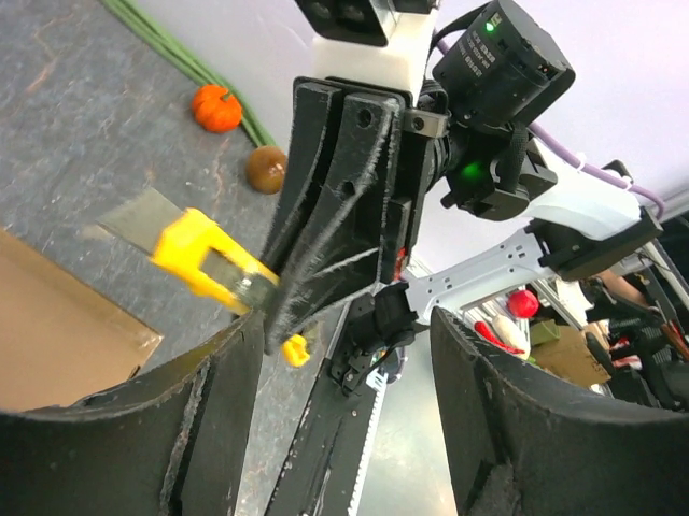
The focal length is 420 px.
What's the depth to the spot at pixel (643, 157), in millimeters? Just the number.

724

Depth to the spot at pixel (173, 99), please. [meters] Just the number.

0.694

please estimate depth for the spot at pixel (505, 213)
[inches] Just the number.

12.3

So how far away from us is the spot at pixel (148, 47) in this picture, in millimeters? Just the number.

707

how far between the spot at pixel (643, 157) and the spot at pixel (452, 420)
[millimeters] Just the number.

807

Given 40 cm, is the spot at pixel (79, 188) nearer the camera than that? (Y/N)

N.

